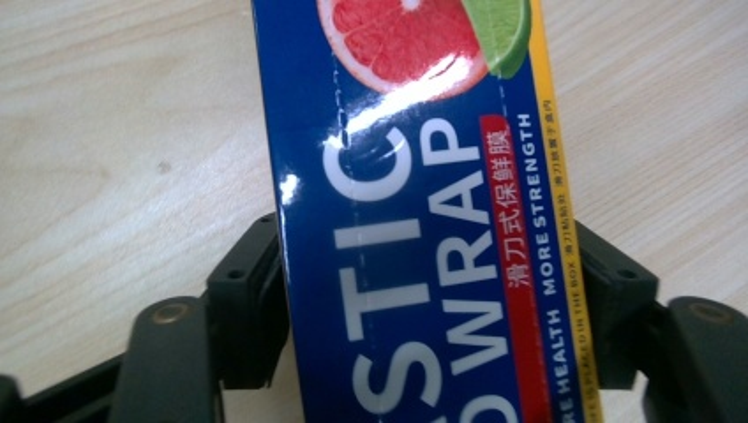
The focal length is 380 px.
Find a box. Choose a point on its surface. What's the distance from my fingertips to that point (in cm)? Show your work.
Where the fingertips would meet: at (406, 237), depth ≈ 11.4 cm
Box: at (438, 304), depth ≈ 5.5 cm
Forward = object depth - fingertip depth = 5.5 - 11.4 = -5.9 cm
Right of the fingertips ≈ 0.0 cm
Down from the fingertips ≈ 0.6 cm
Total distance = sqrt(forward^2 + right^2 + down^2) = sqrt((-5.9)^2 + 0.0^2 + 0.6^2) = 5.9 cm
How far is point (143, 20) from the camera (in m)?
0.106
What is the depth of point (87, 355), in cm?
10.0
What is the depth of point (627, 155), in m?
0.133
